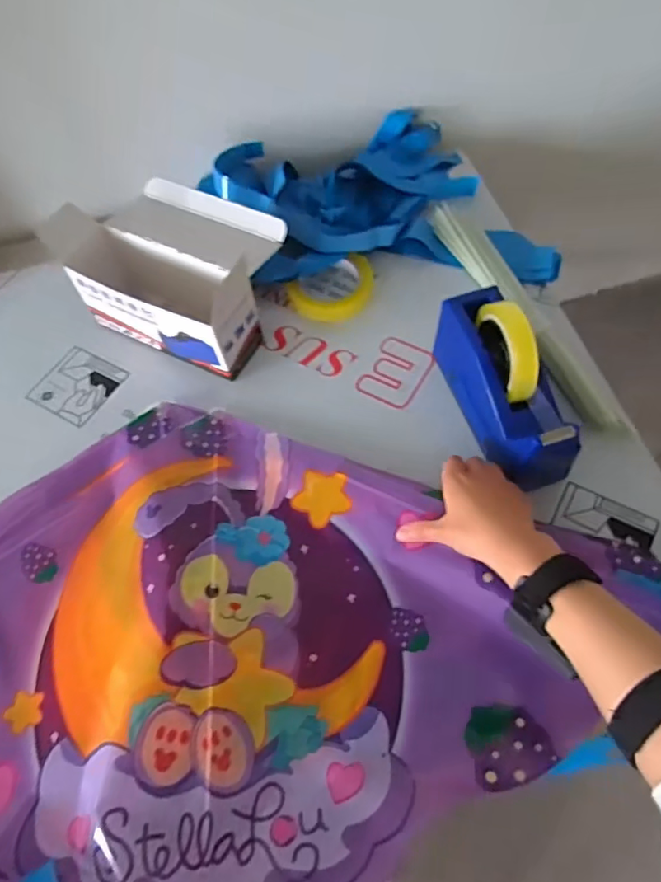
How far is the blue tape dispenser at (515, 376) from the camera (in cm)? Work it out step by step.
Opposite edges: (457, 295), (549, 486)
True size ≈ 21.6 cm
Apparent size = √((549 - 457)² + (486 - 295)²) = 212 px
Focal length ≈ 560 px
Distance = focal length · true size / apparent size = 560 · 21.6 / 212 = 57.1 cm
